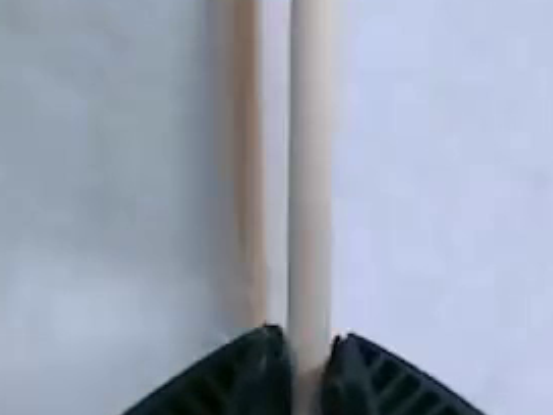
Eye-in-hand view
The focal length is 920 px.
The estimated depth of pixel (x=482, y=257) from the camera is 16.2 centimeters.
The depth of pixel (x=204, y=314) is 16.0 centimeters.
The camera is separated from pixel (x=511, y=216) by 16.0 centimeters.
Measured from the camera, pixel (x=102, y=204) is 15.4 centimeters away.
